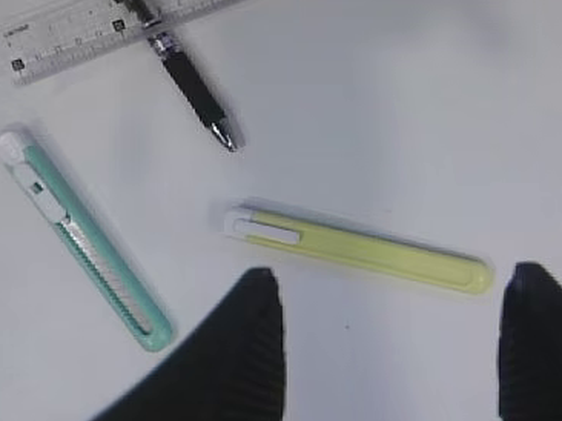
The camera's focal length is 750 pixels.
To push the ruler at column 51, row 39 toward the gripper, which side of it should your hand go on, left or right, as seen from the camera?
Left
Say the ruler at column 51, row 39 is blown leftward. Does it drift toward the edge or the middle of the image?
The edge
